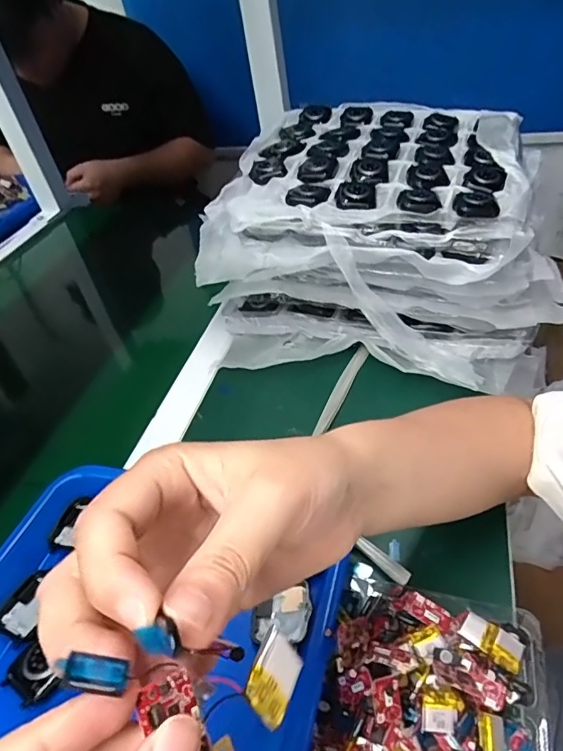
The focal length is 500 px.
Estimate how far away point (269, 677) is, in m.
0.150
